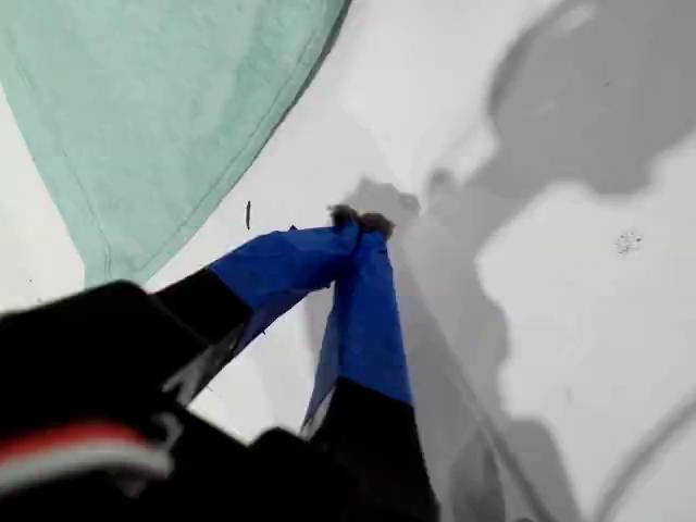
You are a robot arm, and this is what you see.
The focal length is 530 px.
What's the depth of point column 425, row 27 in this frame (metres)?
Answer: That's 0.184 metres.
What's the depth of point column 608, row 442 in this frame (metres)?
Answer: That's 0.173 metres.
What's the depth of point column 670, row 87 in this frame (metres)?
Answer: That's 0.151 metres.
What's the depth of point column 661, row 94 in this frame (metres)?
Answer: That's 0.153 metres.
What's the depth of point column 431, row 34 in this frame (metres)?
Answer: That's 0.183 metres.
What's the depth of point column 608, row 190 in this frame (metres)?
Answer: That's 0.163 metres.
